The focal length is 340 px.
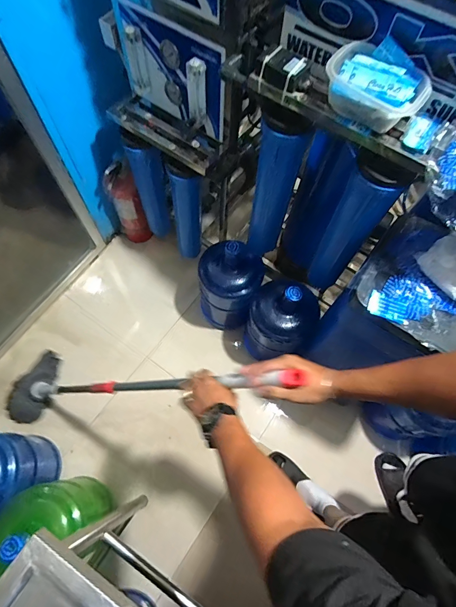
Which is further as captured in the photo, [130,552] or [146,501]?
[146,501]

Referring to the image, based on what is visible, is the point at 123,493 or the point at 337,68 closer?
the point at 337,68

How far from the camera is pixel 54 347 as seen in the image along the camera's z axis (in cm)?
145.6

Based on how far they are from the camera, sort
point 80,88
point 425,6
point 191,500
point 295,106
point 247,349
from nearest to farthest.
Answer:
point 425,6 → point 295,106 → point 80,88 → point 191,500 → point 247,349

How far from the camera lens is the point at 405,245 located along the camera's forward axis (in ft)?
2.674

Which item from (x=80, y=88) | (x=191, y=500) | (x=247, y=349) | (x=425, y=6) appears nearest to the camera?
(x=425, y=6)

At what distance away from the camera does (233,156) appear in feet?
3.380

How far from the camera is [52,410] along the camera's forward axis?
4.380ft

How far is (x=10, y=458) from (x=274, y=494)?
0.970 meters

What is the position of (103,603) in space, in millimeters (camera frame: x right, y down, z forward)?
(-177, 425, 476)

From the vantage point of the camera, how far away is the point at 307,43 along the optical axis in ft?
2.317

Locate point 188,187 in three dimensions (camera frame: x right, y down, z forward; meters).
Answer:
(-0.126, -0.373, 1.097)

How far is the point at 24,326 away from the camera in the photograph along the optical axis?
1.499m

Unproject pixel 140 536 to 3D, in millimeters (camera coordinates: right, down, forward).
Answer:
(-309, 821, 1186)

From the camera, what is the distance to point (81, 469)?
1.266 metres

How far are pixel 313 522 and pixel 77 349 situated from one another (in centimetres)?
132.4

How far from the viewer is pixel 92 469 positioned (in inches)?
50.04

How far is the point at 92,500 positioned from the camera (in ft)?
3.456

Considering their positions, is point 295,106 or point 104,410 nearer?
point 295,106

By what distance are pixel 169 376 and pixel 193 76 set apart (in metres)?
1.083

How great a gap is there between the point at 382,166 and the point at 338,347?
0.495 metres

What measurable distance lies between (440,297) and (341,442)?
0.837m

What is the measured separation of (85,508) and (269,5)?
4.938 feet
